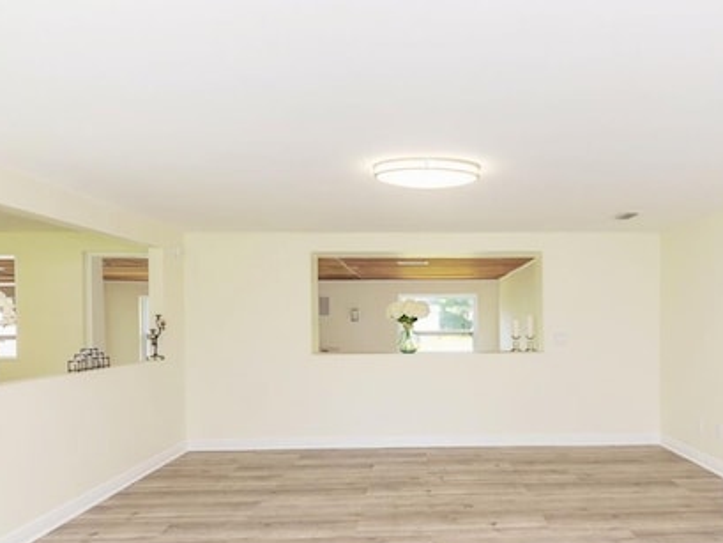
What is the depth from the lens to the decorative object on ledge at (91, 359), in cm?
423.4
